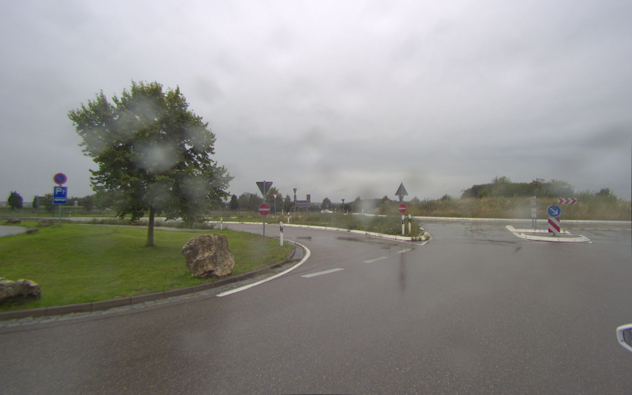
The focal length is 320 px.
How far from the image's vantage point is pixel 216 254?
693cm

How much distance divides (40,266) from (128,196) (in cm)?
289

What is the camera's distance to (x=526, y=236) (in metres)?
16.7

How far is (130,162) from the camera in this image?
11.3m

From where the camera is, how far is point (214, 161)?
1285 cm

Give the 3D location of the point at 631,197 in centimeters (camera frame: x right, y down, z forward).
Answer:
(3330, -18, 3447)

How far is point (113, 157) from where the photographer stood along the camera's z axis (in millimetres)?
10013

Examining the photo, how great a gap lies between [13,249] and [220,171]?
21.3 ft

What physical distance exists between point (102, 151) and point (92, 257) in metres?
3.04

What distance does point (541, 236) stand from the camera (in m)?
16.5

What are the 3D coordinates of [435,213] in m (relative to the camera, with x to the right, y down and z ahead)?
(12.99, 1.49, 35.84)

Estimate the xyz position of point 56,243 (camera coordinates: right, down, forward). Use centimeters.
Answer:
(-843, 135, 1045)

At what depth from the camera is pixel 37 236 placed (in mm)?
10781

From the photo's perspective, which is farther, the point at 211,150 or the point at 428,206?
the point at 428,206

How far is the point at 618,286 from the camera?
6268 millimetres

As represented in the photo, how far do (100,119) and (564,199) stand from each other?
37239 millimetres

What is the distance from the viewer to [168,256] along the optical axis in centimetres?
971

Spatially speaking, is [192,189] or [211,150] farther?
[211,150]

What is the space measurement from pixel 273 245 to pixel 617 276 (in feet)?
35.2

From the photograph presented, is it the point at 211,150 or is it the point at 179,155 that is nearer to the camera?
the point at 179,155

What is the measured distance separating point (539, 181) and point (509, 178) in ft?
32.5

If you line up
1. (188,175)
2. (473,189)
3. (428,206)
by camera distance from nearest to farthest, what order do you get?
(188,175) → (428,206) → (473,189)

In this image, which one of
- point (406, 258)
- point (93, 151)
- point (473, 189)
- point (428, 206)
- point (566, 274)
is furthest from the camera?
point (473, 189)
